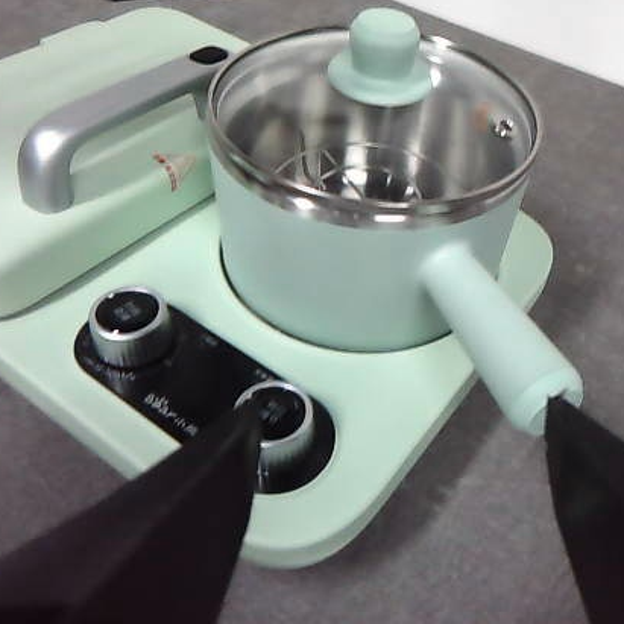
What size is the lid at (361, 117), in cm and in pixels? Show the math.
Physical size ≈ 15.6 cm
Edge pixels: (210, 117), (535, 117)
Size in pixels = 535 − 210 = 325 px
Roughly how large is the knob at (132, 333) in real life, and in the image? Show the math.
Physical size ≈ 3.6 cm
Edge pixels: (121, 289), (140, 364)
Size in pixels = √((140 − 121)² + (364 − 289)²) = 77 px
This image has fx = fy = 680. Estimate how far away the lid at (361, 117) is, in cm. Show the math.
Distance from the camera = focal length × physical size ÷ size in pixels = 680 × 15.6 ÷ 325 = 32.6 cm
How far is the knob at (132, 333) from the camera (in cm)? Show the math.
Distance from the camera = focal length × physical size ÷ size in pixels = 680 × 3.6 ÷ 77 = 31.8 cm
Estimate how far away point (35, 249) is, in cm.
31.9
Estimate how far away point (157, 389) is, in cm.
30.2
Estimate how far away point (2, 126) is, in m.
0.375
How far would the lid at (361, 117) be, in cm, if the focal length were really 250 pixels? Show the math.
Distance from the camera = focal length × physical size ÷ size in pixels = 250 × 15.6 ÷ 325 = 12.0 cm
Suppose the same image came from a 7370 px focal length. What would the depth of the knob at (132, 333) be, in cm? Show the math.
Distance from the camera = focal length × physical size ÷ size in pixels = 7370 × 3.6 ÷ 77 = 344.6 cm
